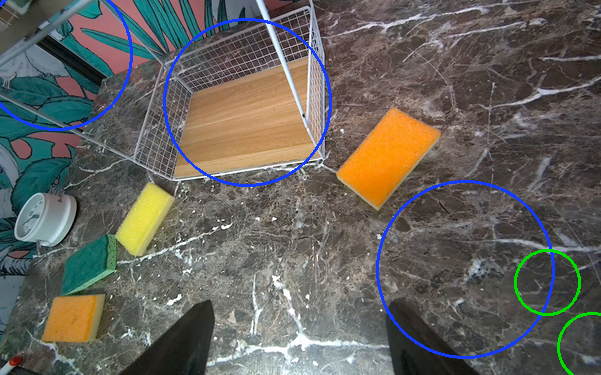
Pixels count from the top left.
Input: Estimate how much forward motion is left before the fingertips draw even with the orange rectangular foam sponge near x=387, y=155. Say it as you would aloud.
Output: twenty centimetres
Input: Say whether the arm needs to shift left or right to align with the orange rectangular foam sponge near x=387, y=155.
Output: right
